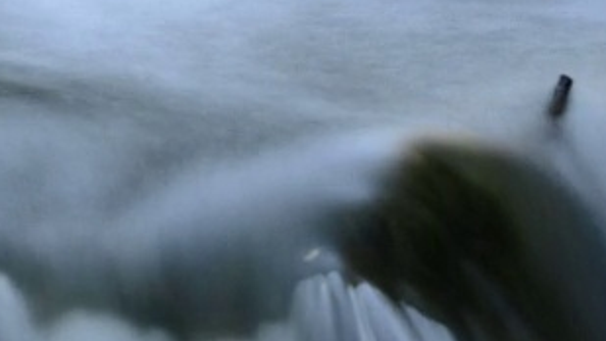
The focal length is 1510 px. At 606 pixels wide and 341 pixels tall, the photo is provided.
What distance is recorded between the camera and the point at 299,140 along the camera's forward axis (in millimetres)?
4405

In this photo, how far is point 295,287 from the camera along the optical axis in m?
3.69

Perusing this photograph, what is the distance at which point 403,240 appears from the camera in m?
3.83

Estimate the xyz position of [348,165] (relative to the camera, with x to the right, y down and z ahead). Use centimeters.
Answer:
(12, -1, 413)

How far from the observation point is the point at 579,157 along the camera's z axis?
14.5 ft

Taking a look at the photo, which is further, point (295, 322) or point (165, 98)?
point (165, 98)

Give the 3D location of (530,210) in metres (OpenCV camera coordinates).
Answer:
(0.62, 0.11, 4.13)

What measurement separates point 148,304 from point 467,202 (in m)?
0.94

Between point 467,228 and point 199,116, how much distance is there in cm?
103

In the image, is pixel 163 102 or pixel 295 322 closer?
pixel 295 322

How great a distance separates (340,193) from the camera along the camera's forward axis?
400 cm

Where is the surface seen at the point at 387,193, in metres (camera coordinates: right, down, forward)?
(0.22, 0.06, 3.98)

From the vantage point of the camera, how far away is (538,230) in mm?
4083

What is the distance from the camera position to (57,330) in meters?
3.50

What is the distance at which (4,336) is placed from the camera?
3.43 metres

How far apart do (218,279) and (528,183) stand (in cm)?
99

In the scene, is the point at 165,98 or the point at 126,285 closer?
the point at 126,285

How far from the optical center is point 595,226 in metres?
4.20

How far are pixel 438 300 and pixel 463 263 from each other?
178 millimetres

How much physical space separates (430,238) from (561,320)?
0.40 metres

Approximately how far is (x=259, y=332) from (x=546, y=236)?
92 cm
